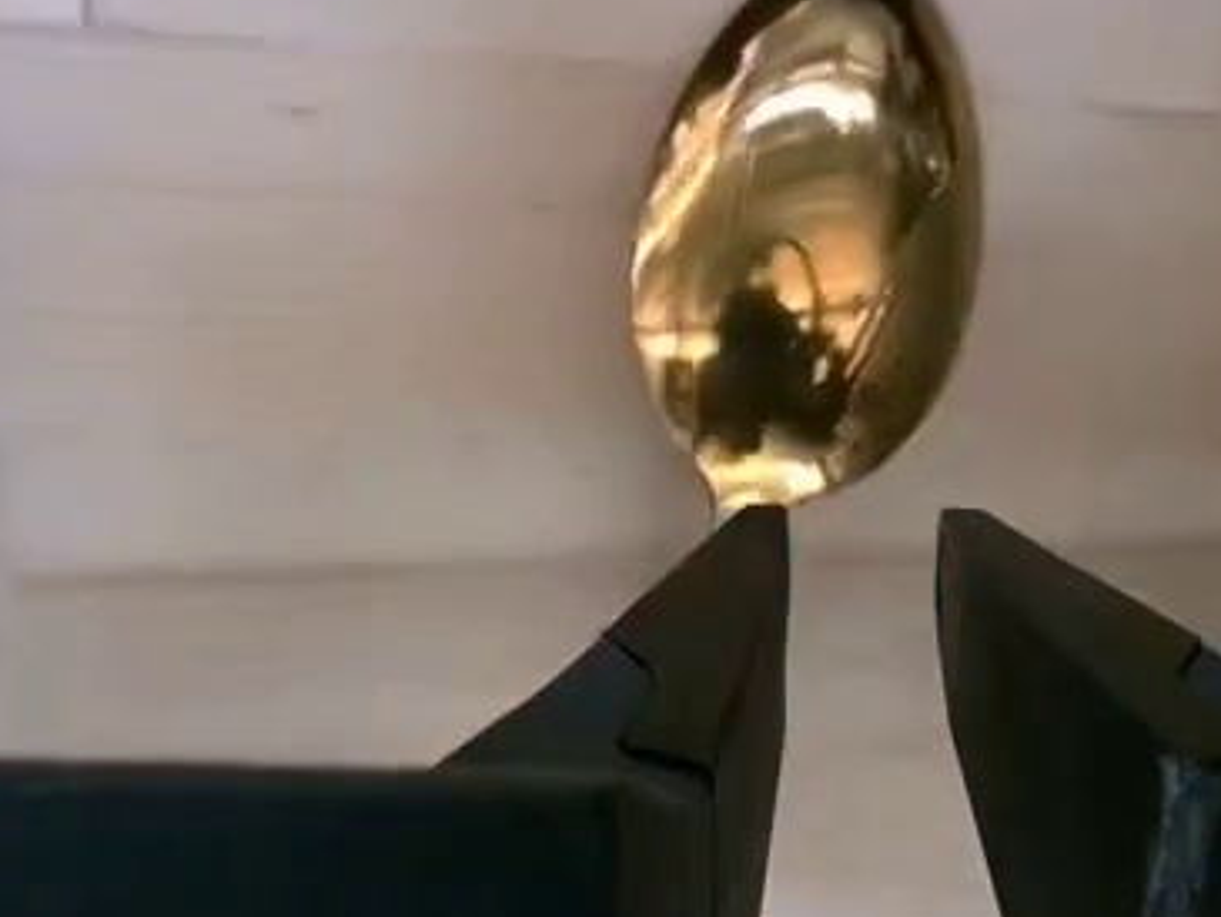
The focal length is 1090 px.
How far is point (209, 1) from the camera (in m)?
0.120
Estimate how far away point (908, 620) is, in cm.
15.3
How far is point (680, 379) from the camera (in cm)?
13.3
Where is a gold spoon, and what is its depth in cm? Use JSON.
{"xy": [801, 229], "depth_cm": 13.0}
